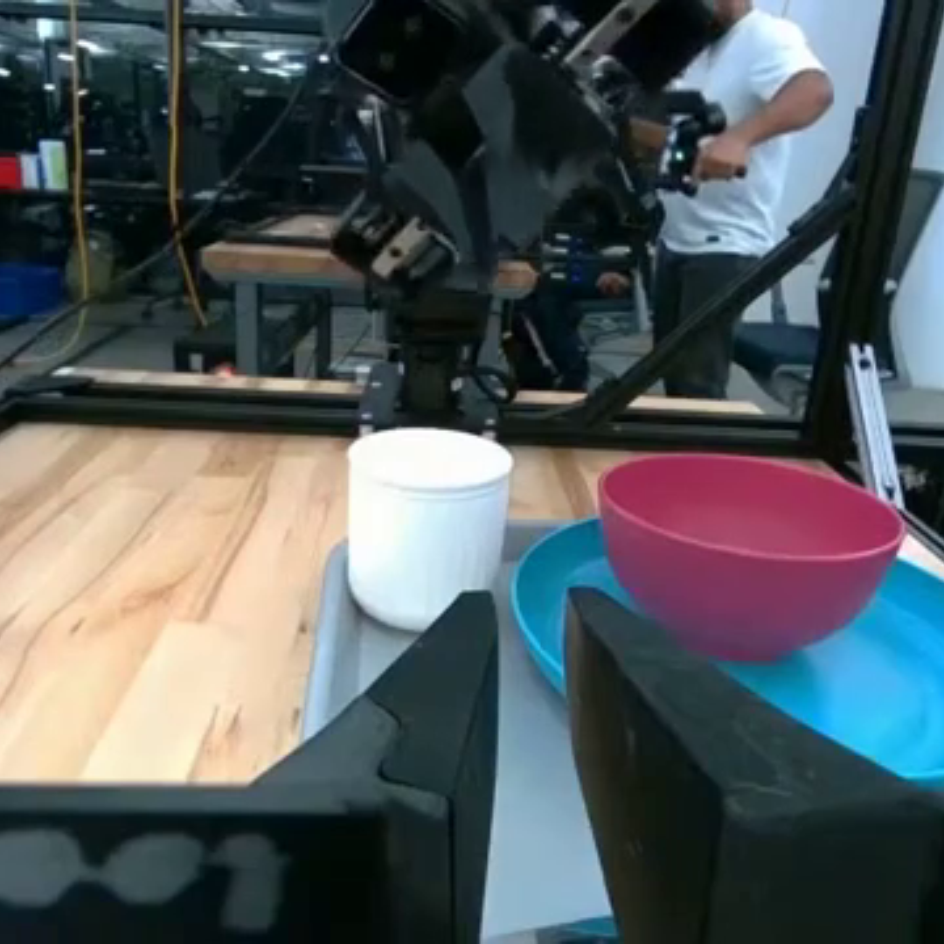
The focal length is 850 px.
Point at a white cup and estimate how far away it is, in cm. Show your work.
Position in the image: (431, 473)
Edges: (350, 529), (504, 529)
Apparent size = 504 - 350 = 154 px
Physical size ≈ 8.1 cm
Distance from the camera = focal length · physical size / apparent size = 850 · 8.1 / 154 = 44.7 cm
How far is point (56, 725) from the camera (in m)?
0.374
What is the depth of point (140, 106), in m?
4.004
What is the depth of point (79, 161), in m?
4.002
